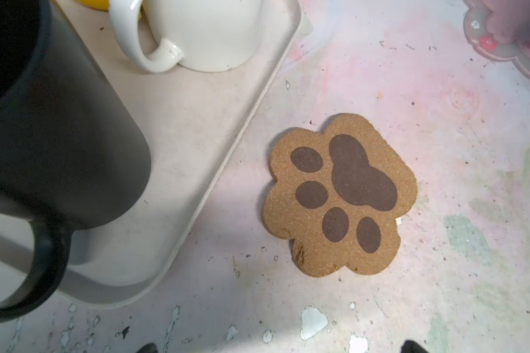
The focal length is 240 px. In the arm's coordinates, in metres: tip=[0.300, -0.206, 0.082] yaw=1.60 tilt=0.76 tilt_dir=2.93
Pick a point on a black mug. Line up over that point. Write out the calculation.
Black mug: at (43, 149)
Going straight down, the gripper lands at: (257, 316)
Error right in the picture ≈ -0.084 m
Error up in the picture ≈ 0.063 m
Picture right, in the arm's axes = (cos(yaw), sin(yaw)) = (cos(1.60), sin(1.60)) = (-0.029, 1.000)
Picture up, in the arm's axes = (-sin(yaw), cos(yaw)) = (-1.000, -0.029)
Move = error right × picture right + error up × picture up = -0.084 × (-0.029, 1.000) + 0.063 × (-1.000, -0.029) = (-0.061, -0.086) m
New position = tip + move = (0.300, -0.206) + (-0.061, -0.086) = (0.239, -0.292) m
Length of the move = √((-0.061)² + (-0.086)²) = 0.105 m
Lined up before the move (within 0.02 m)? 0.105 ≥ 0.02, so no
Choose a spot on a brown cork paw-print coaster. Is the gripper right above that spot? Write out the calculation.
Brown cork paw-print coaster: at (341, 193)
Going straight down, the gripper lands at: (257, 316)
Error right in the picture ≈ 0.063 m
Error up in the picture ≈ 0.081 m
Picture right, in the arm's axes = (cos(yaw), sin(yaw)) = (cos(1.60), sin(1.60)) = (-0.029, 1.000)
Picture up, in the arm's axes = (-sin(yaw), cos(yaw)) = (-1.000, -0.029)
Move = error right × picture right + error up × picture up = 0.063 × (-0.029, 1.000) + 0.081 × (-1.000, -0.029) = (-0.083, 0.061) m
New position = tip + move = (0.300, -0.206) + (-0.083, 0.061) = (0.217, -0.145) m
Length of the move = √((-0.083)² + 0.061²) = 0.103 m
Lined up (within 0.02 m)? 0.103 ≥ 0.02, so no
